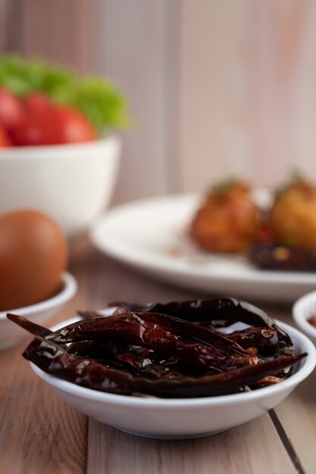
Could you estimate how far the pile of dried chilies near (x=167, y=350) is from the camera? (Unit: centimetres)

The camera is 36.2 cm from the pile of dried chilies near (x=167, y=350).

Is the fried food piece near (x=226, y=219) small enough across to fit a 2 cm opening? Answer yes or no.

no

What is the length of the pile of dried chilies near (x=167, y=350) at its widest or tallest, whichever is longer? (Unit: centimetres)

Somewhere around 9.4 cm.

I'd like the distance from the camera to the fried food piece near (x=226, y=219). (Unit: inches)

About 23.6 in from the camera.

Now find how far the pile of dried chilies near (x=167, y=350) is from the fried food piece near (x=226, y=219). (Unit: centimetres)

It comes to 24.4 cm.

